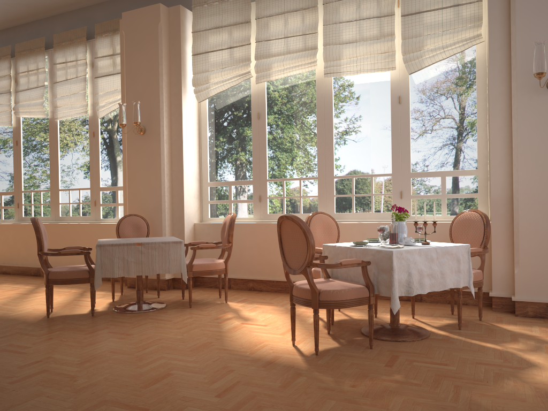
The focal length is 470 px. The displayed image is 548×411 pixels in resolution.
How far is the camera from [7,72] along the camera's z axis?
760 cm

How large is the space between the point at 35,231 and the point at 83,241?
2548 millimetres

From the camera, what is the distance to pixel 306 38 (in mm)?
5210

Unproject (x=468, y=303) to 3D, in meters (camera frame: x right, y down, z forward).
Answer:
(1.87, 0.89, 4.56)

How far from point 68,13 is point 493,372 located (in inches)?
290

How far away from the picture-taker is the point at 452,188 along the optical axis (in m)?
4.76

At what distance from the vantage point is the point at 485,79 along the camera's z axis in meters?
4.61

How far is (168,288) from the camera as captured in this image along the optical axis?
5755mm

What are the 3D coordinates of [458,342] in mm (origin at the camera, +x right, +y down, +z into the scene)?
(1297, 925, 3338)

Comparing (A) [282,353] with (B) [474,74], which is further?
(B) [474,74]

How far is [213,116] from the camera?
5977mm

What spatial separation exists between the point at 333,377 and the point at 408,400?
477mm

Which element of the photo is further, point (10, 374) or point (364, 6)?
point (364, 6)

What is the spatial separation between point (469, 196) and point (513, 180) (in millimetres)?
615

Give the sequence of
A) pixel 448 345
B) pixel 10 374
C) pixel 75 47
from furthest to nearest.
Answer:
pixel 75 47 → pixel 448 345 → pixel 10 374

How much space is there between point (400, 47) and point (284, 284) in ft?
9.34

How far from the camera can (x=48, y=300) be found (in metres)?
4.35

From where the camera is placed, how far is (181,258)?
14.8 ft

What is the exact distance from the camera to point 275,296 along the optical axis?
5197 millimetres

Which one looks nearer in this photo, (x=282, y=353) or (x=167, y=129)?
(x=282, y=353)

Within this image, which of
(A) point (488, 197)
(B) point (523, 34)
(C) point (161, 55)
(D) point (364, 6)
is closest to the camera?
(B) point (523, 34)

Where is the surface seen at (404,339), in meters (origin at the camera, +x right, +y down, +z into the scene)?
(0.93, 0.92, 3.39)

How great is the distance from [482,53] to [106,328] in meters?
4.29
